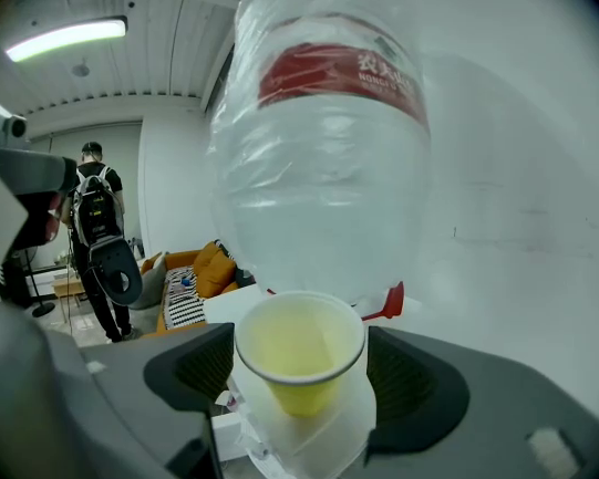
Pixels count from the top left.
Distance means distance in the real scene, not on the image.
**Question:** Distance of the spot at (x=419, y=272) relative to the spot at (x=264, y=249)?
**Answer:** Roughly 36.6 centimeters.

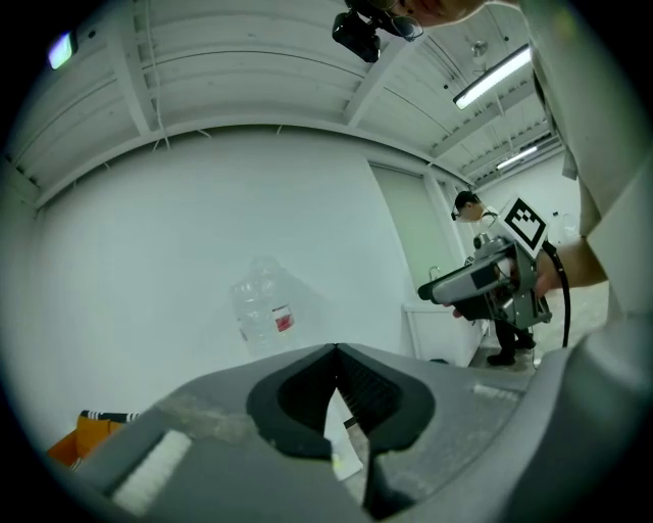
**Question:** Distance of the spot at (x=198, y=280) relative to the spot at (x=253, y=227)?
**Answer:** Roughly 51.0 centimeters.

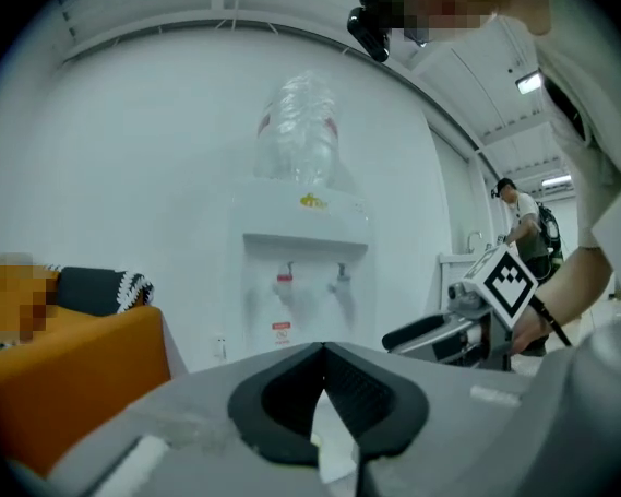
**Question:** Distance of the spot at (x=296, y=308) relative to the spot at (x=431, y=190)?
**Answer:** Roughly 139.4 centimeters.

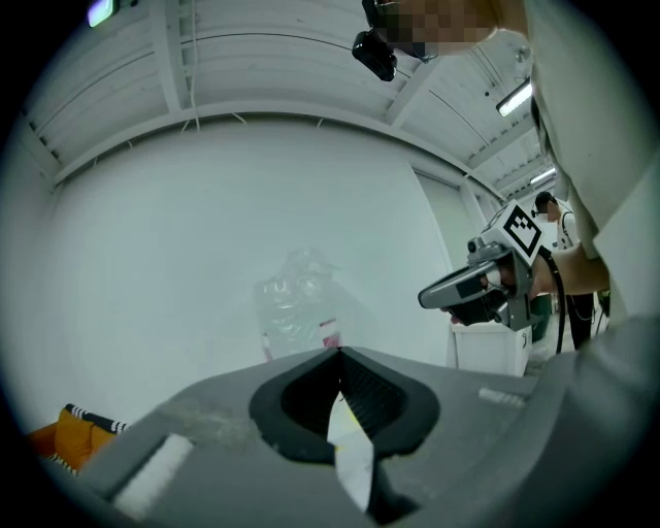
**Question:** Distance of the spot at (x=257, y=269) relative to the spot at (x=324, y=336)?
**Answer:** Roughly 51.1 centimeters.

